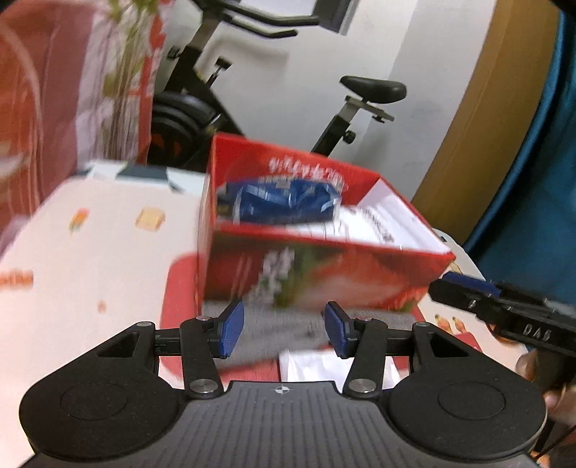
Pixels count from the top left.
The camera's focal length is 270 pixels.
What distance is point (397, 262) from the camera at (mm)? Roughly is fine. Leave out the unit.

275

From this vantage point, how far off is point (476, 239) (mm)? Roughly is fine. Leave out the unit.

857

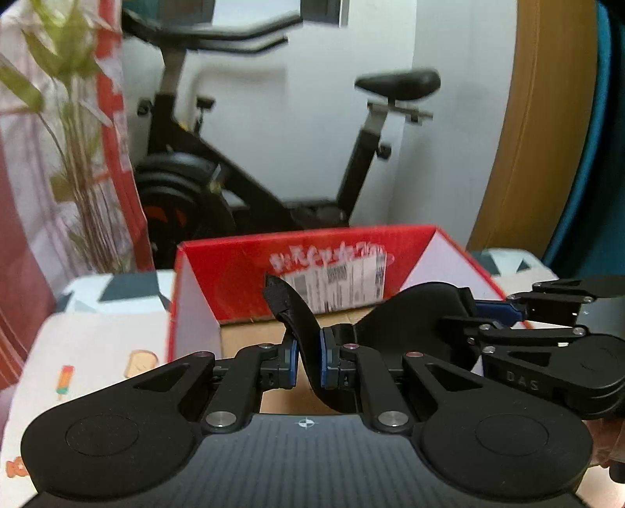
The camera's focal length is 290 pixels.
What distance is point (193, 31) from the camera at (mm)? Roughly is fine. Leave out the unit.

386

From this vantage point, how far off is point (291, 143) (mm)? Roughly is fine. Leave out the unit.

1017

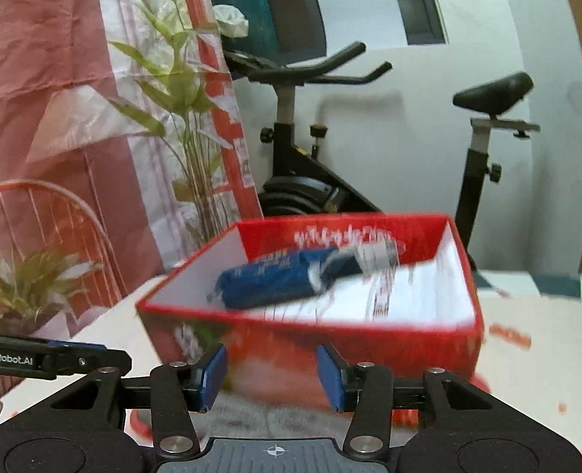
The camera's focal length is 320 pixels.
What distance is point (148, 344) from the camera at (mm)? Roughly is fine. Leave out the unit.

434

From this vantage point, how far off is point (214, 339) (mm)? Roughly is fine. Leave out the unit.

261

